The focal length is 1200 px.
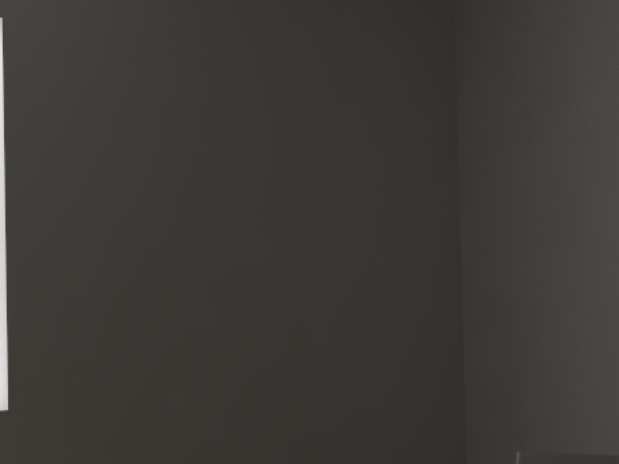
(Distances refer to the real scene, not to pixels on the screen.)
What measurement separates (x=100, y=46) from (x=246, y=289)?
3.31 feet

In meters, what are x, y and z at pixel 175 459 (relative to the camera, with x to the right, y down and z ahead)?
(-0.46, 0.79, 4.11)

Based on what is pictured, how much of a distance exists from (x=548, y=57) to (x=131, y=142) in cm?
166

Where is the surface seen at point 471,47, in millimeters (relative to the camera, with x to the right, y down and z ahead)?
(660, -754, 4970)

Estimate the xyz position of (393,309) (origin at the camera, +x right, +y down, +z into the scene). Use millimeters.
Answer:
(329, 308, 4752)

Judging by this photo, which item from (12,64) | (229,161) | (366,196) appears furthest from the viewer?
(366,196)

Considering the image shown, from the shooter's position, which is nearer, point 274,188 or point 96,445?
point 96,445

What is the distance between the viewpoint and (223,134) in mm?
4310

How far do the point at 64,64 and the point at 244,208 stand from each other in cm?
85

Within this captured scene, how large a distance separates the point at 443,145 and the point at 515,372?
3.20 feet

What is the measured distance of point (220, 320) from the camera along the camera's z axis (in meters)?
4.25

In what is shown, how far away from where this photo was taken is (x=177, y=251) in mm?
4162

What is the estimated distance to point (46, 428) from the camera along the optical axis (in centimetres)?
382

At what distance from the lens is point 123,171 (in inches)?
159

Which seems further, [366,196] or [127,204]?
[366,196]

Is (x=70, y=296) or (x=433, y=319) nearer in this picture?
(x=70, y=296)

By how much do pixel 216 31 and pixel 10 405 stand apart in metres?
1.52

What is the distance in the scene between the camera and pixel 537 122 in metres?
4.68

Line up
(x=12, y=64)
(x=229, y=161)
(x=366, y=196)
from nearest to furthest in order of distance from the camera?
(x=12, y=64), (x=229, y=161), (x=366, y=196)

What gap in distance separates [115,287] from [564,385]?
1.75 metres

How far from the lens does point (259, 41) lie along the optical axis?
14.5ft

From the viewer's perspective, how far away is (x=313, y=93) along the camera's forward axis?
15.0 feet

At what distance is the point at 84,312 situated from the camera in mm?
3929
